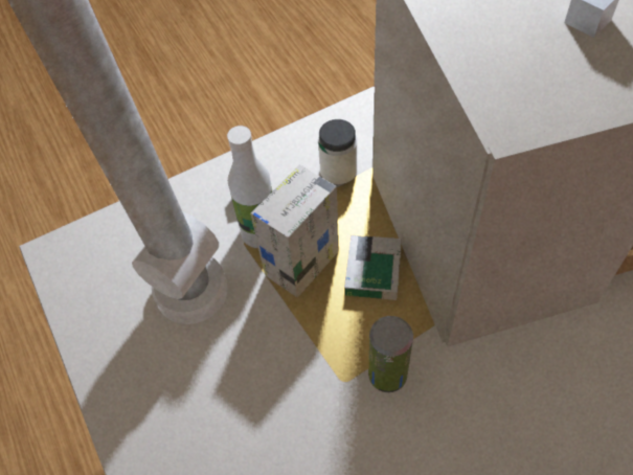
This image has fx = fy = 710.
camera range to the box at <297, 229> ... 92 cm
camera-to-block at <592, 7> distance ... 69 cm
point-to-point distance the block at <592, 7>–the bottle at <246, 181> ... 48 cm
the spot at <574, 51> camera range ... 70 cm
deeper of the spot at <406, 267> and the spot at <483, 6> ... the spot at <406, 267>
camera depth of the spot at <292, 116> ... 206 cm
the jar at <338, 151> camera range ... 108 cm
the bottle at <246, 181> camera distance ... 96 cm
